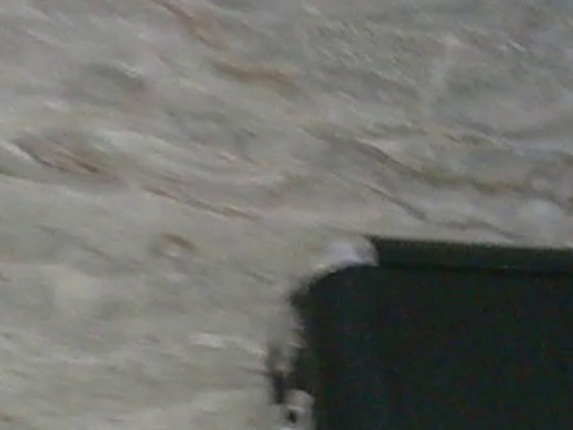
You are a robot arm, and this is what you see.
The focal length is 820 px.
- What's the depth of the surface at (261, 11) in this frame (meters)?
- It's roughly 0.357 m from the lens.
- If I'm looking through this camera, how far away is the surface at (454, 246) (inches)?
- About 8.2 in.
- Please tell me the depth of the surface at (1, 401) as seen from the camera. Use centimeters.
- Maybe 22.9 cm.
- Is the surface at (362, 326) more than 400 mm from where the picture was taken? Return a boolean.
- False
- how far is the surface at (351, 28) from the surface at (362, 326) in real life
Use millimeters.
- It comes to 206 mm.
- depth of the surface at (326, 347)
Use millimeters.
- It's about 186 mm away.
